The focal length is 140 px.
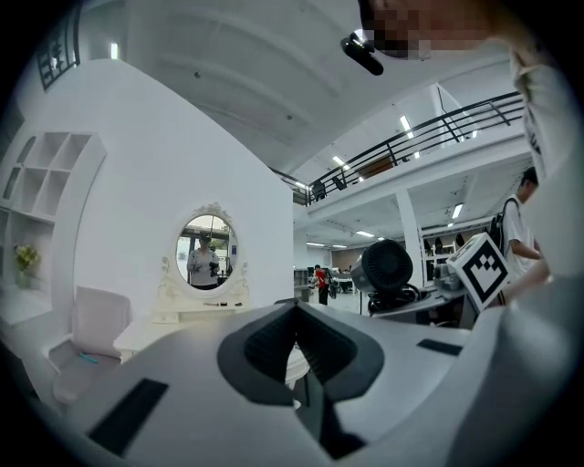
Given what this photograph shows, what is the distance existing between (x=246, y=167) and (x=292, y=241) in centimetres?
79.0

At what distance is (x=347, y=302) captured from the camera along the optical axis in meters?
3.743

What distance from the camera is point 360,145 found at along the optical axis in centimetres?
360.4

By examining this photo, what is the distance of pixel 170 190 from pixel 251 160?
2.391 feet

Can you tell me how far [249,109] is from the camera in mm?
2764

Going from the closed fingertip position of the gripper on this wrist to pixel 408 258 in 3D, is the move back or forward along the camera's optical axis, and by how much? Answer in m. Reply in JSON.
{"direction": "forward", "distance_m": 0.040}

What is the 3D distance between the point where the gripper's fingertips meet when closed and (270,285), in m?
1.034

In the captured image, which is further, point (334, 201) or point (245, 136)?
point (245, 136)

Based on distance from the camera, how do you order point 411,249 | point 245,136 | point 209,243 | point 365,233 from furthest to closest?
1. point 365,233
2. point 245,136
3. point 411,249
4. point 209,243

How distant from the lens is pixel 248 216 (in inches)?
40.98

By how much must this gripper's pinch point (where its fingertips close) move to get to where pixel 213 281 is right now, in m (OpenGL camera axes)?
(-0.540, -0.268, -0.712)

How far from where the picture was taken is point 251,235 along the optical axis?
1.030 meters

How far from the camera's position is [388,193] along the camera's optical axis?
192.2 centimetres

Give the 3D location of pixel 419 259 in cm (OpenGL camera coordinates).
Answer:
(174.3, -35.9, -148.6)

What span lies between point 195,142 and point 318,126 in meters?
3.373

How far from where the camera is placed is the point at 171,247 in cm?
67.7

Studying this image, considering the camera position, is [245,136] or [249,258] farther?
[245,136]

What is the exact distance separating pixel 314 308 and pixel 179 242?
97.3 cm

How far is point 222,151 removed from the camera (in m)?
0.982

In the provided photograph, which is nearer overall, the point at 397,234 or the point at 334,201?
the point at 334,201

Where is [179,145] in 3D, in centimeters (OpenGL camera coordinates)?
(-85.8, 66.9, -76.2)

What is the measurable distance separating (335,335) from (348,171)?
332.9cm

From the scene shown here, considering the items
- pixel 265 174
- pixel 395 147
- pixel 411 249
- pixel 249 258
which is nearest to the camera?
pixel 249 258

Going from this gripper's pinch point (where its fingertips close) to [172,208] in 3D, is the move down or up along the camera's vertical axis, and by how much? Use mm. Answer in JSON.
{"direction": "up", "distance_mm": 214}

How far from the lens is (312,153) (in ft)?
12.754

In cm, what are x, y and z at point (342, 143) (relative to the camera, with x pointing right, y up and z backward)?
(153.9, 277.1, -366.5)

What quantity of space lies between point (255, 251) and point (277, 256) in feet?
0.678
